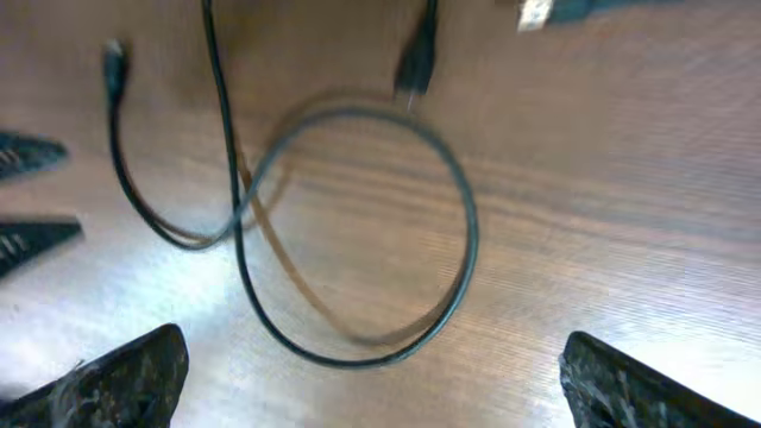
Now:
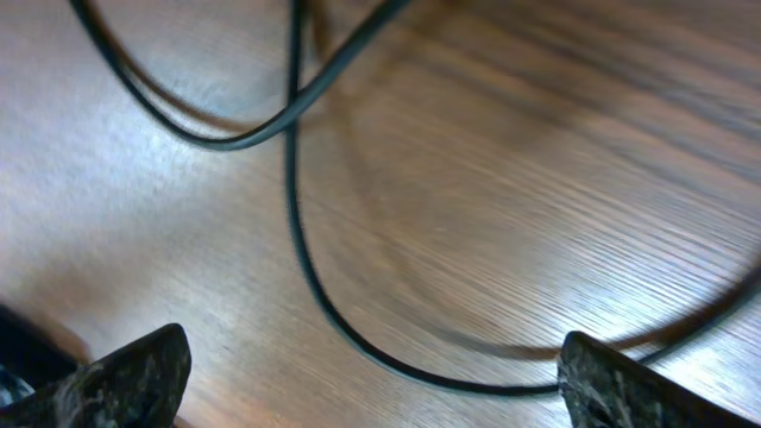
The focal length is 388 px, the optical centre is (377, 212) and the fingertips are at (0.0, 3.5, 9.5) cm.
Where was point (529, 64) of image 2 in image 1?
[356, 175]
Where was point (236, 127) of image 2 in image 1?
[211, 237]
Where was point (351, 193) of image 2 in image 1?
[274, 258]
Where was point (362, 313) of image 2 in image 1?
[300, 337]
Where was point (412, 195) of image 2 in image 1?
[308, 251]
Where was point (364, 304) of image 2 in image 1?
[299, 329]
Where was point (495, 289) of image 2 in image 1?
[366, 298]
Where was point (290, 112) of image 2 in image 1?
[236, 220]
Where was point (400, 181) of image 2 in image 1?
[299, 245]
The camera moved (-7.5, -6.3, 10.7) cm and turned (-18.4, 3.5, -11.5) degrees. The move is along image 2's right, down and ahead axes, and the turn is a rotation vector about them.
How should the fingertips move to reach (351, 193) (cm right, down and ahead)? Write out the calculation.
Match in image 1: (274, 258)
Lens distortion: small
Without the rotation = (274, 258) rotated by (18.4, -3.5, 11.5) degrees = (251, 107)
Shift in x = 251 − 351 = -100 px
Pixels from centre = 251 − 377 = -126 px
Depth = (focal length × move right − pixels from centre × move ahead) / shift = (388 × (-7.5) − (-126) × 10.7) / (-100) = (-2910 − (-1348.2)) / (-100) = -1561.8 / (-100) = 15.6 cm
Right of the camera = (x − centre x) × depth / focal length = (351 − 377) × 15.6 / 388 = -1.0 cm
Down from the camera = (y − centre y) × depth / focal length = (193 − 212) × 15.6 / 388 = -0.8 cm
From the fingertips = (right, down, depth) − fingertips = (-1.0, -0.8, 15.6) − (0.0, 3.5, 9.5) = (-1.0, -4.3, 6.1) cm
Between the fingers? no
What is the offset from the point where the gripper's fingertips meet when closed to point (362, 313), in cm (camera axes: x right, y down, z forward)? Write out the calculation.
Match in image 1: (300, 337)
Lens distortion: small
Without the rotation = (300, 337) rotated by (18.4, -3.5, 11.5) degrees = (268, 190)
Shift in y = 190 − 313 = -123 px
Pixels from centre = 190 − 212 = -22 px
Depth = (focal length × move down − pixels from centre × move ahead) / shift = (388 × (-6.3) − (-22) × 10.7) / (-123) = (-2444.4 − (-235.4)) / (-123) = -2209 / (-123) = 18.0 cm
Right of the camera = (x − centre x) × depth / focal length = (362 − 377) × 18.0 / 388 = -0.7 cm
Down from the camera = (y − centre y) × depth / focal length = (313 − 212) × 18.0 / 388 = 4.7 cm
From the fingertips = (right, down, depth) − fingertips = (-0.7, 4.7, 18.0) − (0.0, 3.5, 9.5) = (-0.7, 1.2, 8.5) cm
Between the fingers? no
